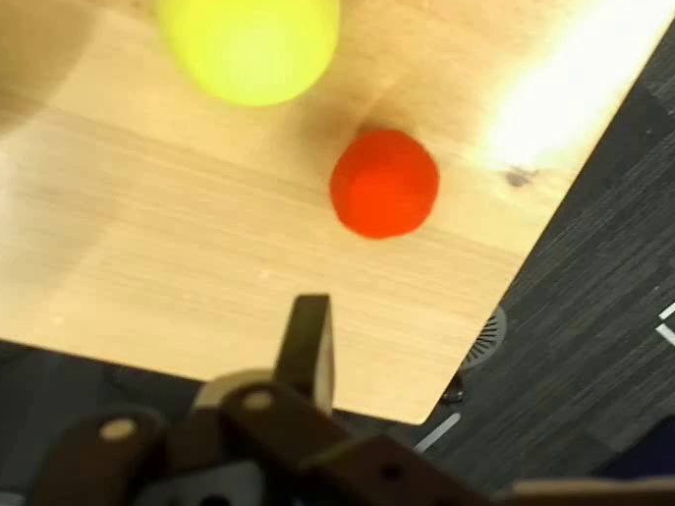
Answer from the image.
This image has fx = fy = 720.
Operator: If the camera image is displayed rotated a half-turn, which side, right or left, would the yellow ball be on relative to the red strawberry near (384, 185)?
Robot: right
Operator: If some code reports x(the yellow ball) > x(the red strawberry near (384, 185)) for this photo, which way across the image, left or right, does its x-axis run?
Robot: left
